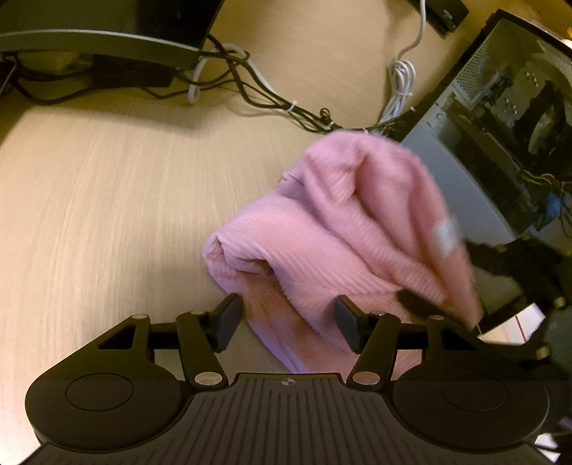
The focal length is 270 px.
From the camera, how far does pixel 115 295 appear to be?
0.12 meters

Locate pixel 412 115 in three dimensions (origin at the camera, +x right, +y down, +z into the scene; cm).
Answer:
(21.9, -21.4, 40.9)

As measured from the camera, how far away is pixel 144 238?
0.15 meters

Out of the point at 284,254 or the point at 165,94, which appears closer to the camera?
the point at 284,254

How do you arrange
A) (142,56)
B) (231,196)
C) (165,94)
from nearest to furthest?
(142,56) → (231,196) → (165,94)

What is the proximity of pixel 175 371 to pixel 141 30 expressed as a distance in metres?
0.20

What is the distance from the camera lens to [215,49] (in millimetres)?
240

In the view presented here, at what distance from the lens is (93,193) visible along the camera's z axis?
151 millimetres

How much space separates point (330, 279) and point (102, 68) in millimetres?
327

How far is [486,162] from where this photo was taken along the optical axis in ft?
1.02

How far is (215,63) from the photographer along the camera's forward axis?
0.30m

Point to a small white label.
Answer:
[445, 233]

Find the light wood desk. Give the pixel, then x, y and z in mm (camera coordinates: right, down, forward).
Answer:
(107, 200), at (-126, -25, 155)

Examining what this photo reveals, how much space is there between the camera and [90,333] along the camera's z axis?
0.10 meters

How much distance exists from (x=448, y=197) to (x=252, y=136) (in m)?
0.29

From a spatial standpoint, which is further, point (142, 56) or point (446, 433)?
point (142, 56)

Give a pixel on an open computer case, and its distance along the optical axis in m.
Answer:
(501,142), 0.291 m

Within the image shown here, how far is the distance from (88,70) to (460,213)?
528 millimetres

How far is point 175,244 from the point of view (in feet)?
0.54

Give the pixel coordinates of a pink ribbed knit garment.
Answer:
(343,229)

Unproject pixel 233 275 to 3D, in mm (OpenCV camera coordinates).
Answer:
(-32, 23, 153)
